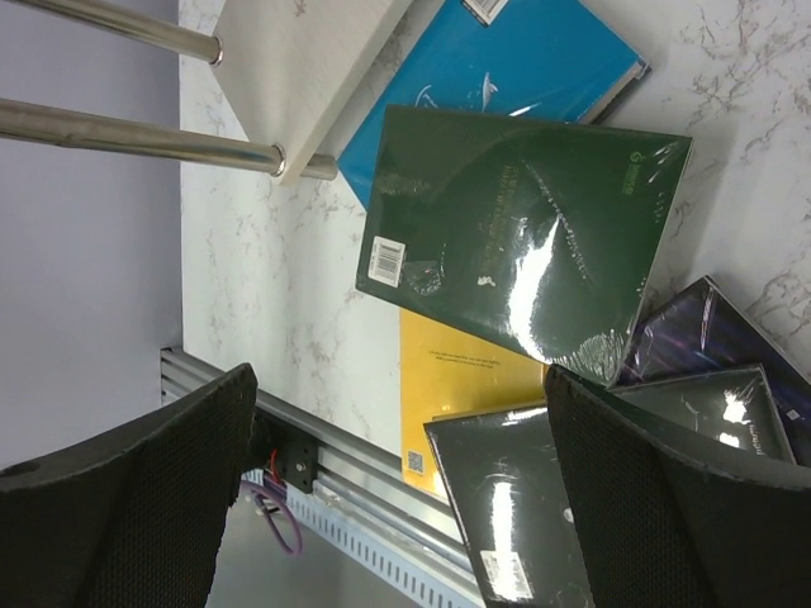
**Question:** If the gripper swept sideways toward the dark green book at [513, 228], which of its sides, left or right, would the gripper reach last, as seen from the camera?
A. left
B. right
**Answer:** B.

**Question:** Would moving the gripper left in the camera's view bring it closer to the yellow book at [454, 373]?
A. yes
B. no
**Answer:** B.

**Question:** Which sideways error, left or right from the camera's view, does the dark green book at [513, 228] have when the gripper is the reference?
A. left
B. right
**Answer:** B.

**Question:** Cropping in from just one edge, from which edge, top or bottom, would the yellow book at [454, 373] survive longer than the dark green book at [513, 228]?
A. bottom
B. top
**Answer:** B.

